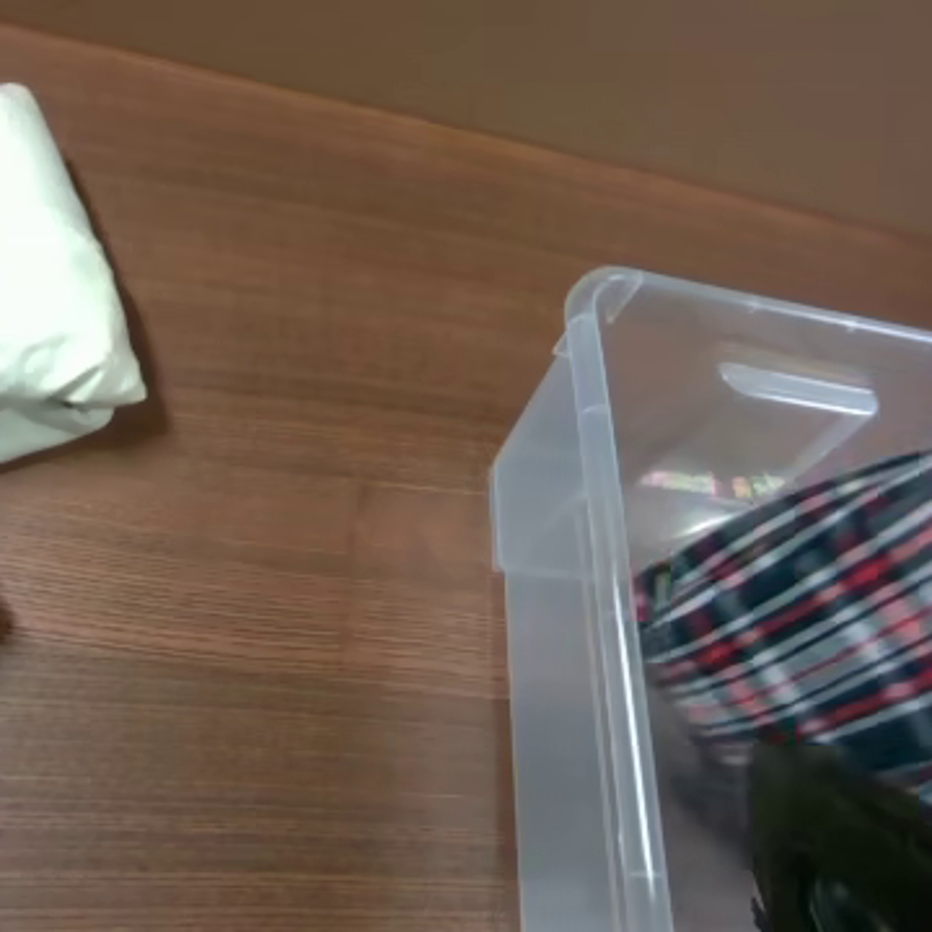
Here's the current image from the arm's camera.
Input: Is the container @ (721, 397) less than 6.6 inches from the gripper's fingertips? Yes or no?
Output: No
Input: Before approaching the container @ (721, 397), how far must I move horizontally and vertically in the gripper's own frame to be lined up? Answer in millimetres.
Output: right by 181; down by 74
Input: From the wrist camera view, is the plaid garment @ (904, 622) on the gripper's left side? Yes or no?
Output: No
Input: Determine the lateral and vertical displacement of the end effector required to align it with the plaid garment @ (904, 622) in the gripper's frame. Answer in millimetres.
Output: right by 194; down by 102
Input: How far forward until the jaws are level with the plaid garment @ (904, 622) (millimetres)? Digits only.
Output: 164
